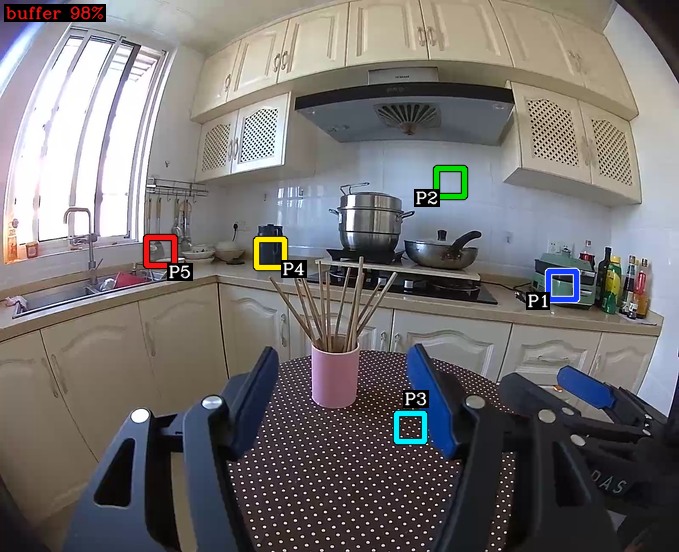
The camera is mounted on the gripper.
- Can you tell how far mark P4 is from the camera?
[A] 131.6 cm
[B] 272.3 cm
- A
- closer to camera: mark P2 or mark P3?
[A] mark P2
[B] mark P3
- B
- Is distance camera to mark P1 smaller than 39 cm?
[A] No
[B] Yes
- A
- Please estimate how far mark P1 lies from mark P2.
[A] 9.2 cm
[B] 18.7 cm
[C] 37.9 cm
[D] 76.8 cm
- D
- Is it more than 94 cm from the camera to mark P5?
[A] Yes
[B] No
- A
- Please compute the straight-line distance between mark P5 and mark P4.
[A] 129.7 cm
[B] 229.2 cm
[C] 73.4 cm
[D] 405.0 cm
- C
